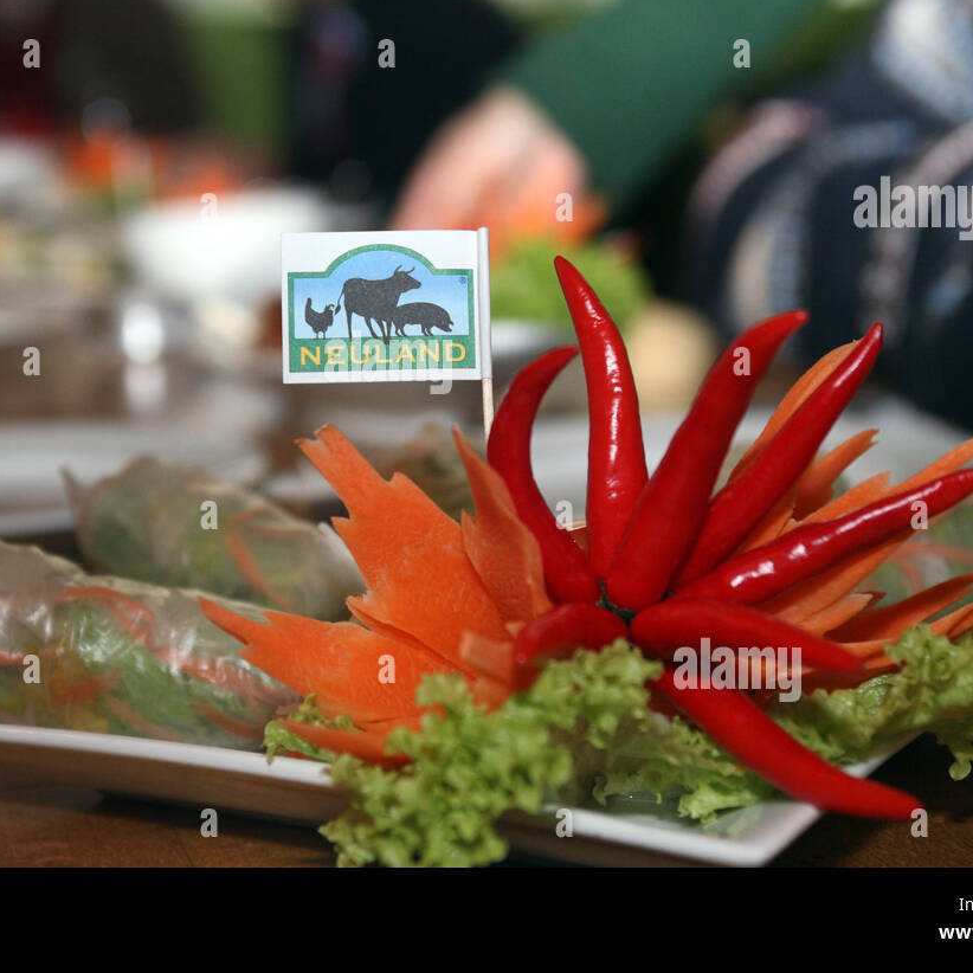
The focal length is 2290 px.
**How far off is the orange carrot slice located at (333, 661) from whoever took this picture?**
45.9 centimeters

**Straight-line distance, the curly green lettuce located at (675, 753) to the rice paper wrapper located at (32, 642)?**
14.6 centimeters

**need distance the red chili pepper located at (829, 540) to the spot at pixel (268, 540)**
15.0 centimeters

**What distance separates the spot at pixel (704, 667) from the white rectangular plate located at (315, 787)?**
7.9 centimeters

